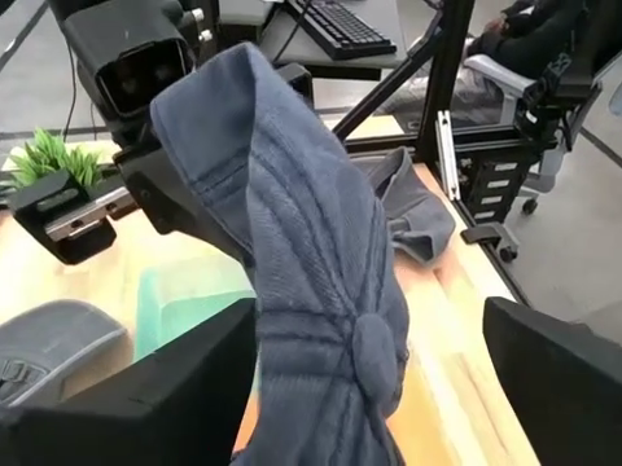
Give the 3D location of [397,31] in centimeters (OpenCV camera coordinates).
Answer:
(22.2, -51.8, 107.3)

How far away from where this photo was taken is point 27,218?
8.70 inches

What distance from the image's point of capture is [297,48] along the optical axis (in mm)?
1028

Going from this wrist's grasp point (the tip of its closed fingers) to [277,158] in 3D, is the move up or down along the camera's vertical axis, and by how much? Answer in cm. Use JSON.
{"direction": "up", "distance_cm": 3.9}

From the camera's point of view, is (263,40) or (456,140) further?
(263,40)

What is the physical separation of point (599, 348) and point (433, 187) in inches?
27.49

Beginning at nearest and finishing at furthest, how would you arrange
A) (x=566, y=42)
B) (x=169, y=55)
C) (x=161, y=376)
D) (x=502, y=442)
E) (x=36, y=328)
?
(x=161, y=376)
(x=169, y=55)
(x=502, y=442)
(x=36, y=328)
(x=566, y=42)

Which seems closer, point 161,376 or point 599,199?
point 161,376

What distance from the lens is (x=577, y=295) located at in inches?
67.71

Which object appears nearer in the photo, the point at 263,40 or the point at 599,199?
the point at 263,40

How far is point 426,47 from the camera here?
65.0 cm

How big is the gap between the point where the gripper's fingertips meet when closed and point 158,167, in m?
0.166

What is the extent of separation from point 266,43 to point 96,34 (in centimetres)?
92.0

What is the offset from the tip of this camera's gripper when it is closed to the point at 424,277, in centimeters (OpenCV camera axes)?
(14.6, 4.3, 47.9)

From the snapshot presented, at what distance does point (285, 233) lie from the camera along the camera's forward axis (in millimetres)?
101

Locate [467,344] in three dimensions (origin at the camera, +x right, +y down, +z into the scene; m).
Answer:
(0.193, 0.139, 0.510)

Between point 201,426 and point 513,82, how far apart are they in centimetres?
98.6

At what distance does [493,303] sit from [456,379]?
0.424 metres

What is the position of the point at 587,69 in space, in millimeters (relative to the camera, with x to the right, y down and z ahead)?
(481, -285, 708)

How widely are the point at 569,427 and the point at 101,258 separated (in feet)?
2.099

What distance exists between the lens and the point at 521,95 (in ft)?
2.786

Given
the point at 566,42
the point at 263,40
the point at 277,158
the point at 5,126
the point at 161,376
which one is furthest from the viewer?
the point at 5,126

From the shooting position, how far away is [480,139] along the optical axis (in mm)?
825

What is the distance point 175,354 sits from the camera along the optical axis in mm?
76

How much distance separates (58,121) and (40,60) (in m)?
0.990

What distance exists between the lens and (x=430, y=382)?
474 mm

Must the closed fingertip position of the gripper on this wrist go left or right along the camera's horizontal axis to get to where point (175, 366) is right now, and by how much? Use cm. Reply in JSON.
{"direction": "left", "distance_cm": 3.7}
